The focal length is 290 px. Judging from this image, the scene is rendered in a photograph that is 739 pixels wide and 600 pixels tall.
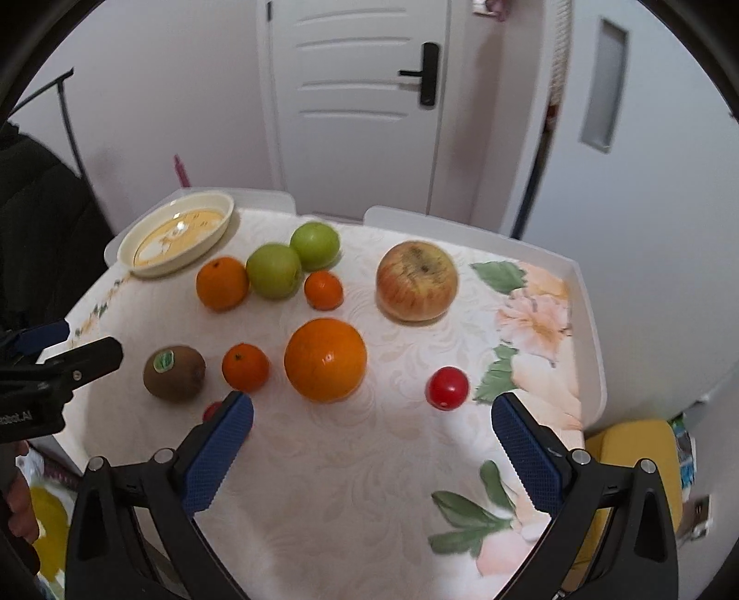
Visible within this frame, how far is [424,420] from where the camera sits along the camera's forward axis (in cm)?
19.3

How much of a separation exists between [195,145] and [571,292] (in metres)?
1.170

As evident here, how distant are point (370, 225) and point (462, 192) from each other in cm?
90.1

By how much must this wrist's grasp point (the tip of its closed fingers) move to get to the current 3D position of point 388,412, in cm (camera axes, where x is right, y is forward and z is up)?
(1.2, 6.8, -3.5)

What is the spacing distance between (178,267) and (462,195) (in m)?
1.091

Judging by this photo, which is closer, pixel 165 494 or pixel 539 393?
pixel 165 494

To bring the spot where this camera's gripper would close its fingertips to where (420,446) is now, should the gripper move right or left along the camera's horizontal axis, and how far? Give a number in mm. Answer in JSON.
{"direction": "right", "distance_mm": 33}

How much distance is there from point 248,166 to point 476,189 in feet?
3.313

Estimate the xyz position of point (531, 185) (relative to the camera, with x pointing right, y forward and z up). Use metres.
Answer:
(0.209, 0.298, 0.169)

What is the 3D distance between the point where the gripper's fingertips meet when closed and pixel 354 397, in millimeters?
81

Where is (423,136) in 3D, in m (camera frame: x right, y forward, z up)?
(0.206, 0.937, 0.698)

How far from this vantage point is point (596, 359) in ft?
0.593

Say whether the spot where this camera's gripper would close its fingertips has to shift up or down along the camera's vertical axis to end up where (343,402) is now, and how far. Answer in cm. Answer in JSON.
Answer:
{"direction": "down", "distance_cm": 2.8}

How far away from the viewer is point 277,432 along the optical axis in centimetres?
18.3

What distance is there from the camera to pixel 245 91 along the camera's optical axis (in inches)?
33.11

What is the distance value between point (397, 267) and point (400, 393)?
0.317 feet

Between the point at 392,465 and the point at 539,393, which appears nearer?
the point at 392,465

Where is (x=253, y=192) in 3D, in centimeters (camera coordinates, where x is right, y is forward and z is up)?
(-17.0, 36.2, 17.8)

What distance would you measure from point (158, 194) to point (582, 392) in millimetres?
1143

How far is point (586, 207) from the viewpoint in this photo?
27.6 cm

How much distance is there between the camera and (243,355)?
7.62 inches

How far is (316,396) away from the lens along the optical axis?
17.9 centimetres

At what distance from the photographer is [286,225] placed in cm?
35.8

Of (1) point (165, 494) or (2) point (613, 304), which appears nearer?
(1) point (165, 494)

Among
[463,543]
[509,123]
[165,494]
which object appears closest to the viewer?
[165,494]

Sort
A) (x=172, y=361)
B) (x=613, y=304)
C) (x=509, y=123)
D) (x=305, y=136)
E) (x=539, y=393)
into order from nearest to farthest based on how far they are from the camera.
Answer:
(x=172, y=361), (x=539, y=393), (x=613, y=304), (x=509, y=123), (x=305, y=136)

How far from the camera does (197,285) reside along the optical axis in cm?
24.0
